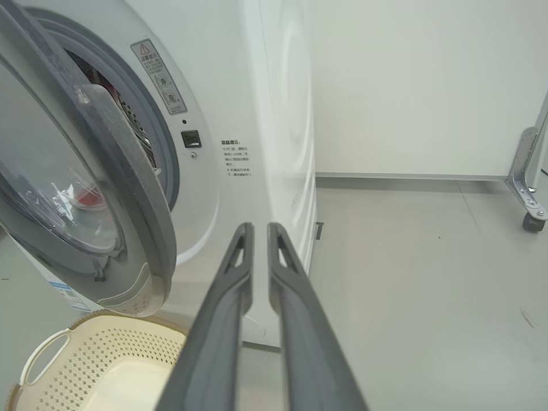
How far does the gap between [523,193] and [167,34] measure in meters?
0.901

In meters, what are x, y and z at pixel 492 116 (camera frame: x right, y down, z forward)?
(0.542, -0.221, 0.736)

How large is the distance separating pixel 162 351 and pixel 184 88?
0.467 m

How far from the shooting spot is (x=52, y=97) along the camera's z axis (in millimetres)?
171

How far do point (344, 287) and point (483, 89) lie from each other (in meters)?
0.578

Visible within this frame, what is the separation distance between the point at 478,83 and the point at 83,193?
87.9 cm

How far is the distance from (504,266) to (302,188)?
49.0 centimetres

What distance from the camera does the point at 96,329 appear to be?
493 millimetres

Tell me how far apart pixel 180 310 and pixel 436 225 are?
0.664m

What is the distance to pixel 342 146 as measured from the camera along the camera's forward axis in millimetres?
850

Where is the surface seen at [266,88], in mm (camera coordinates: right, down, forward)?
(-8, -117, 282)

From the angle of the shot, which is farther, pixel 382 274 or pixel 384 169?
pixel 384 169

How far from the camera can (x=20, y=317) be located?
64.7cm

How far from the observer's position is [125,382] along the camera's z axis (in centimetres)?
50.1

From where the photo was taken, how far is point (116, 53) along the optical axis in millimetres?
269

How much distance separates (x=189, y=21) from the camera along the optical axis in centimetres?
23.9

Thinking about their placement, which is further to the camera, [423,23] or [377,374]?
[423,23]

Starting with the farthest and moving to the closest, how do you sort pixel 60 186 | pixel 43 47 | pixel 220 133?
pixel 60 186 > pixel 220 133 > pixel 43 47

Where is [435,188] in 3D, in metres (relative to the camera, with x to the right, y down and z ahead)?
(0.489, -0.051, 0.902)

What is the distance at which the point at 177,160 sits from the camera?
1.077ft

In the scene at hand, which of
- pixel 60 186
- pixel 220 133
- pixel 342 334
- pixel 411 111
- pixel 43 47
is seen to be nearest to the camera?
pixel 43 47

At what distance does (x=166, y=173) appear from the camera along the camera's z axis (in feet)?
1.110

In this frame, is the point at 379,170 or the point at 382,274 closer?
the point at 382,274
